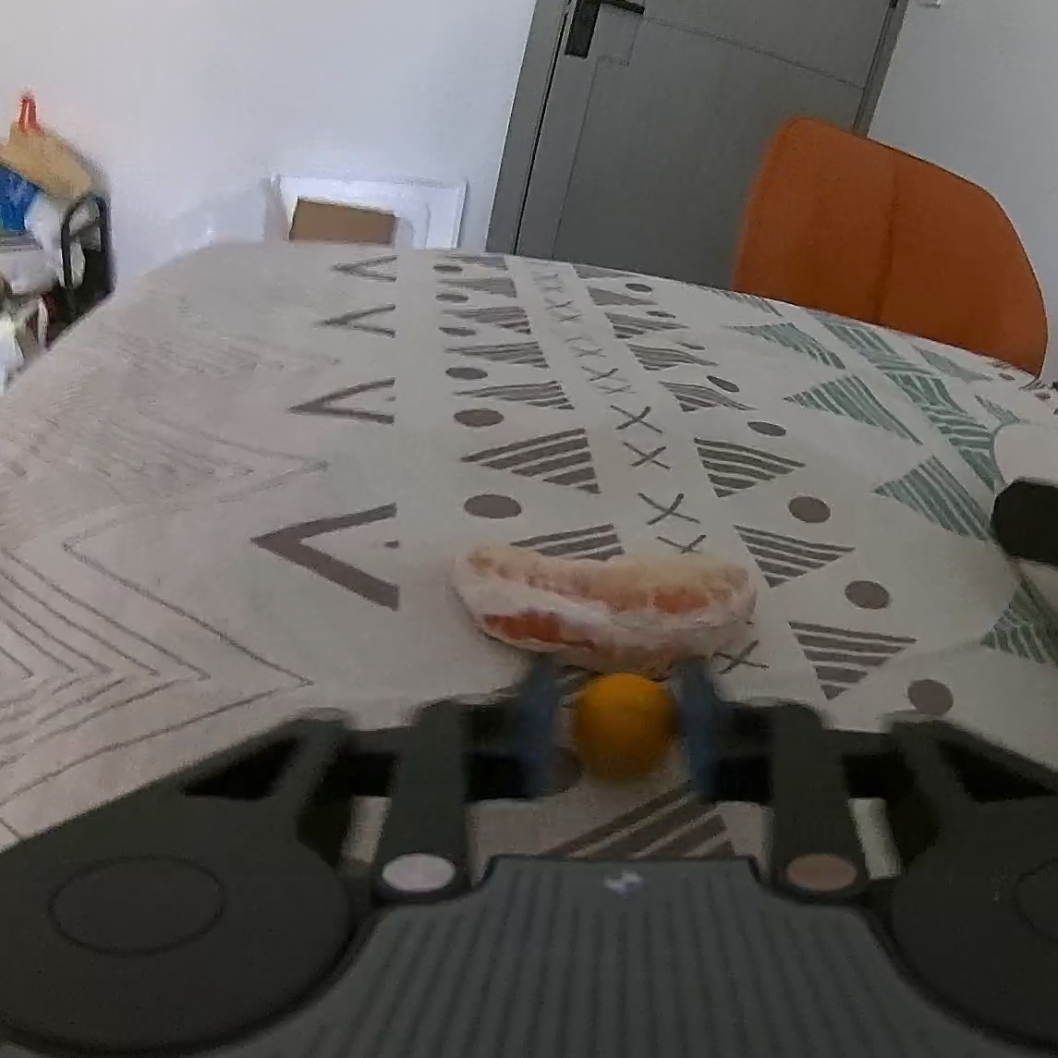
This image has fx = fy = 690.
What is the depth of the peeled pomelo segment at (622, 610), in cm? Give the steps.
Physical size ≈ 8.1 cm
Edge pixels: (461, 603), (750, 617)
Apparent size = √((750 - 461)² + (617 - 603)²) = 289 px
Depth = focal length × physical size / apparent size = 690 × 8.1 / 289 = 19.3 cm
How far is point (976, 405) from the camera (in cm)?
43.3
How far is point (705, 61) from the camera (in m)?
1.381
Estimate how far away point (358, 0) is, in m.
1.137
